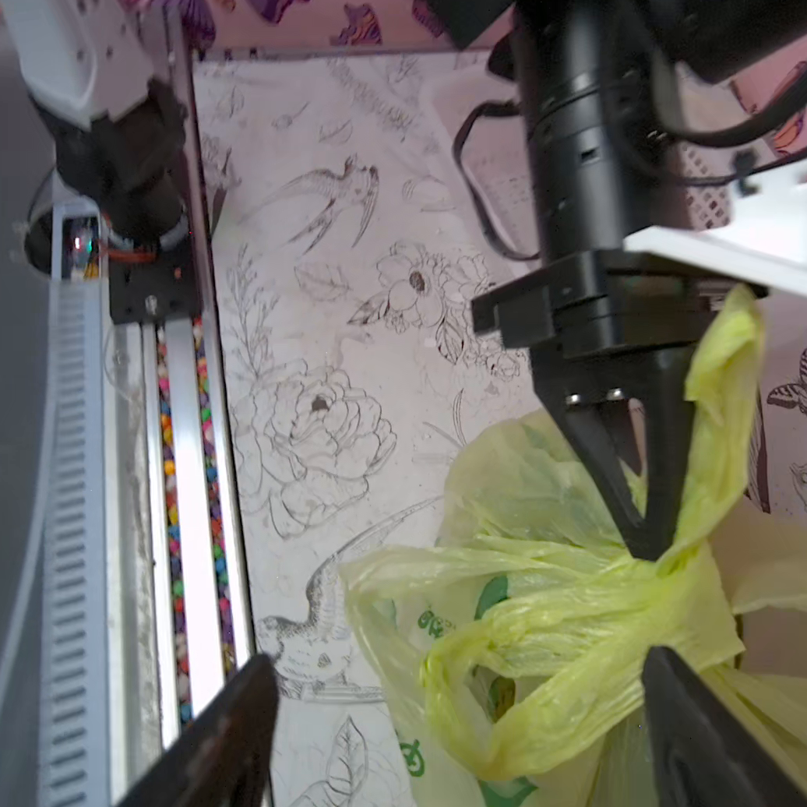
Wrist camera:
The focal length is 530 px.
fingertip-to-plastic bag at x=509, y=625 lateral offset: Right 15 mm.
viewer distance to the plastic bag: 182 mm.
